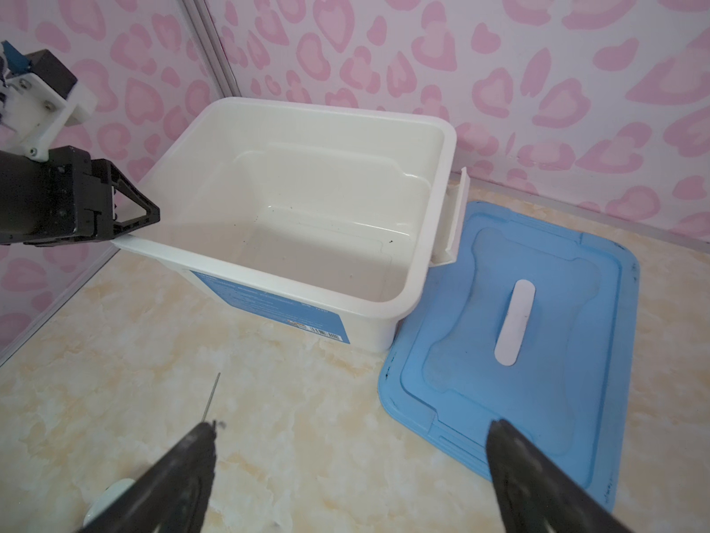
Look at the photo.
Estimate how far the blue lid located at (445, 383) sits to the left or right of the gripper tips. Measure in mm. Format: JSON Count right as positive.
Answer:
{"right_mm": 113}
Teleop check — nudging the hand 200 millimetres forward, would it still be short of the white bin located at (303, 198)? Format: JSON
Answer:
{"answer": true}
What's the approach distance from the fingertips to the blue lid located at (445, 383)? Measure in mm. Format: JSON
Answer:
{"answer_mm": 186}
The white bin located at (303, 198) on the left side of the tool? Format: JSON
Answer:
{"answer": true}
